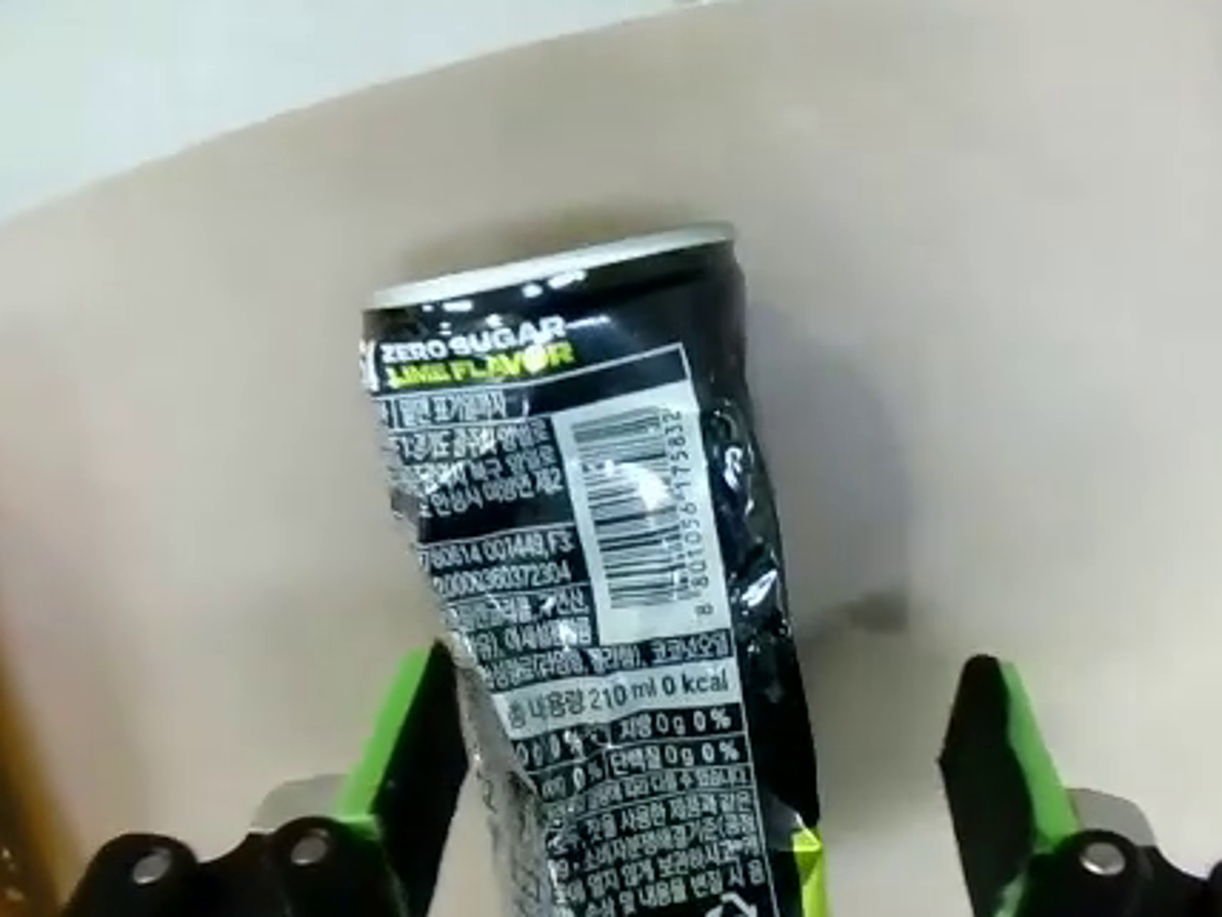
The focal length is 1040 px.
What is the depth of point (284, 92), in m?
0.90
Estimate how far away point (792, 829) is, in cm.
13.0
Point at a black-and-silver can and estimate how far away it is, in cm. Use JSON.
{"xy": [592, 632], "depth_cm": 12.3}
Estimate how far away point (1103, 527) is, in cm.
16.2
